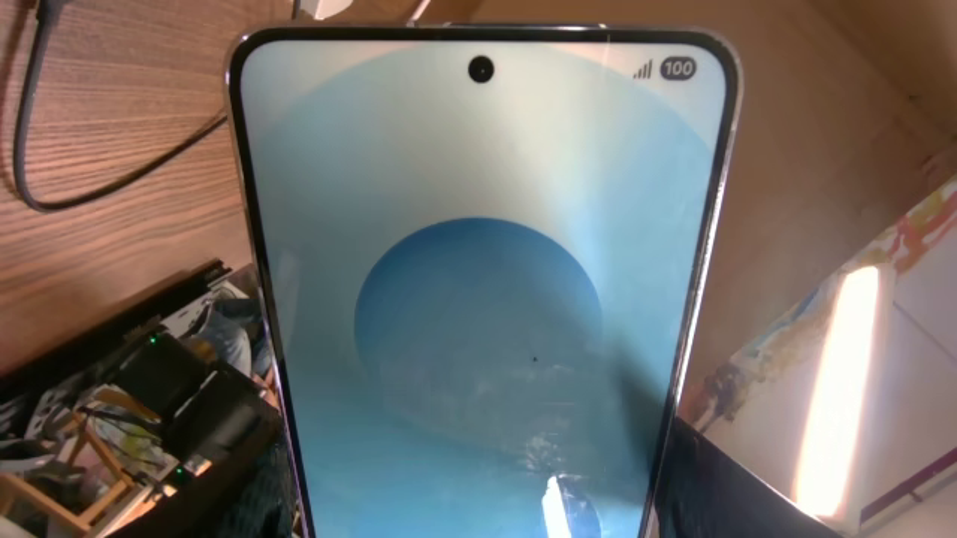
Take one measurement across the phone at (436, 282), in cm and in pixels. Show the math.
Physical span ≈ 6.8 cm
Edges: (262, 282), (702, 282)
Span in the image = 702 − 262 = 440 px
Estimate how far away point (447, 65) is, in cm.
6.5
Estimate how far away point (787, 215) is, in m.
0.848
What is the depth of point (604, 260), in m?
0.073
